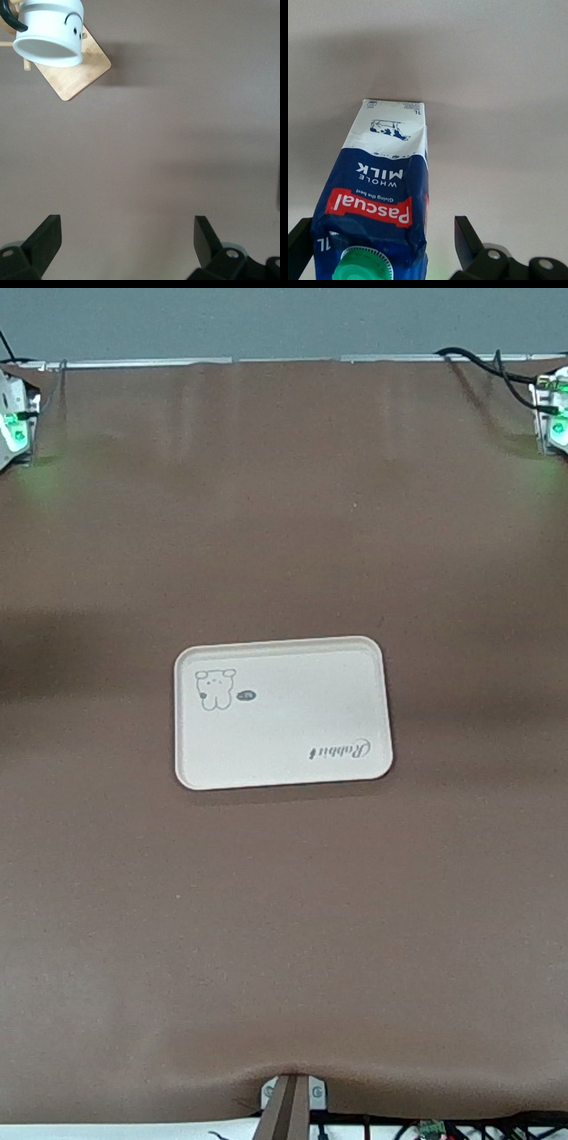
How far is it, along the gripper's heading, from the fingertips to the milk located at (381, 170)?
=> ~23 millimeters.
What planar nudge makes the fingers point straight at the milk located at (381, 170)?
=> Left: 4 millimeters, up: 29 millimeters.
